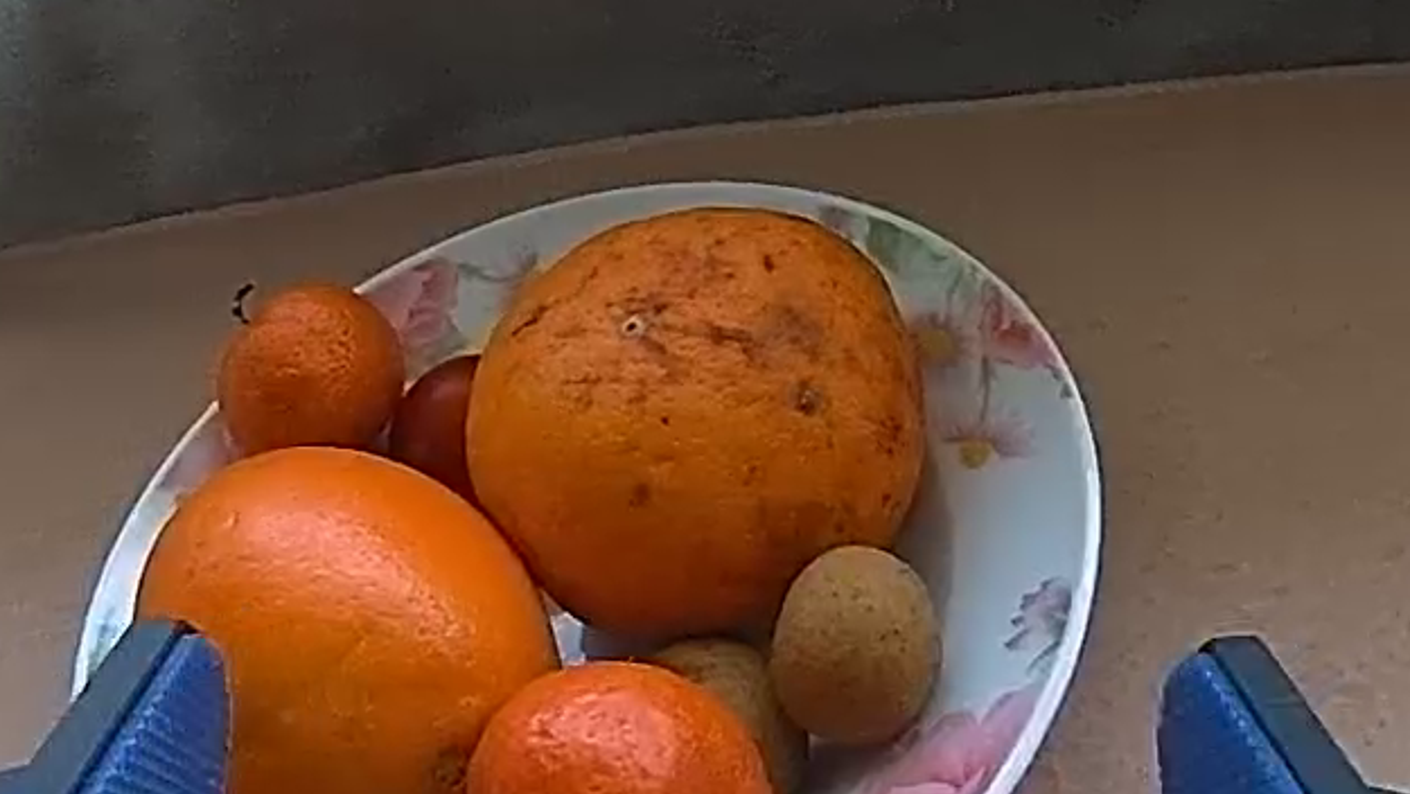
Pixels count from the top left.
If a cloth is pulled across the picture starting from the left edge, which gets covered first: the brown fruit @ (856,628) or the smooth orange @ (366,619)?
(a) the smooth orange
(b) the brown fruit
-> (a)
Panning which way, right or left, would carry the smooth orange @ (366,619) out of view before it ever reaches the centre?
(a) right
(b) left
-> (a)
